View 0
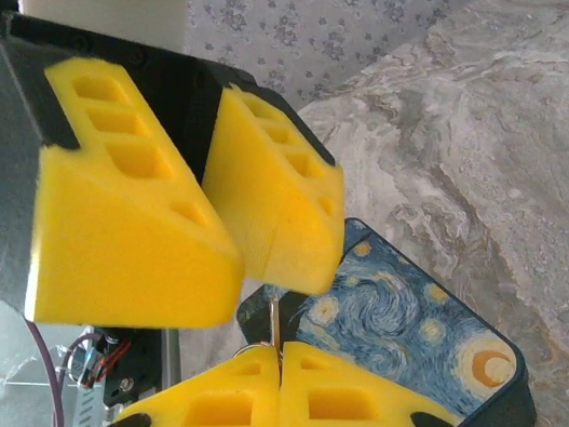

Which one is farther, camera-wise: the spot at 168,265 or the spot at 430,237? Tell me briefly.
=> That would be the spot at 430,237.
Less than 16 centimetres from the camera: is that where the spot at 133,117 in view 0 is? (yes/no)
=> Yes.
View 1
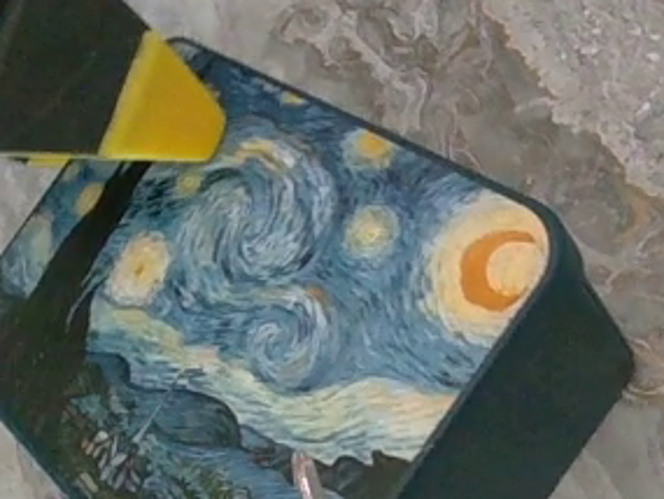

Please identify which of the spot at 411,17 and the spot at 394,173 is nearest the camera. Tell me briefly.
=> The spot at 394,173 sits closer.
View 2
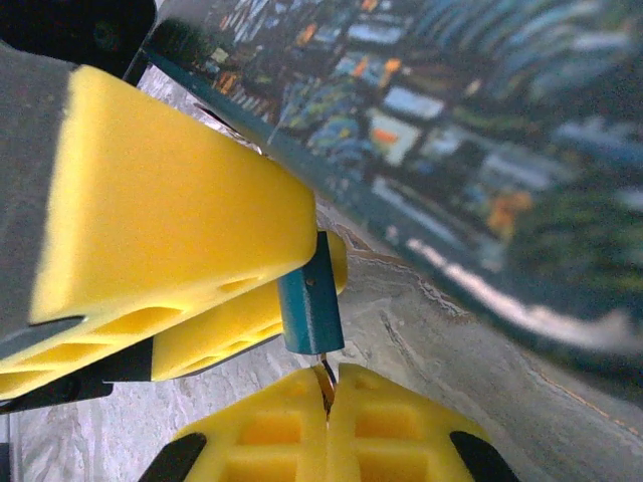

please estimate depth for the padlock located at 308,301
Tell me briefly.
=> About 8.7 centimetres from the camera.
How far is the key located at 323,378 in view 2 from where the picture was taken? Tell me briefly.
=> It's roughly 8.5 centimetres from the lens.
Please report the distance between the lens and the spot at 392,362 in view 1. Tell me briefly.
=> Estimated at 20.8 centimetres.
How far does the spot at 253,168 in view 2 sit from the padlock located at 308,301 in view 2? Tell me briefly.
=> roughly 3.6 centimetres
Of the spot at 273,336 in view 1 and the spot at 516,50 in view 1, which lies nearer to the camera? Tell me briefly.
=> Looks like the spot at 273,336 in view 1.
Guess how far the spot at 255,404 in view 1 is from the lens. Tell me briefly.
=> Around 22.2 centimetres.
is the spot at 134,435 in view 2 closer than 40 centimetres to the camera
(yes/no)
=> Yes.
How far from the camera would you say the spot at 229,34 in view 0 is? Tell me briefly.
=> I'd say 64.5 centimetres.
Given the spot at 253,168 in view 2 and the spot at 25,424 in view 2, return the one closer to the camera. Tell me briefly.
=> It looks like the spot at 253,168 in view 2 is nearer.
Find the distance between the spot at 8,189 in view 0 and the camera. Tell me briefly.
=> It's roughly 8.0 centimetres from the lens.
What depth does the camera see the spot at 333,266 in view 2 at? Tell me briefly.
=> Close to 10.0 centimetres.
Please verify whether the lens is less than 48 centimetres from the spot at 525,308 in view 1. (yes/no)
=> Yes.
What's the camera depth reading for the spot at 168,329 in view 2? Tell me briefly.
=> Roughly 11.2 centimetres.
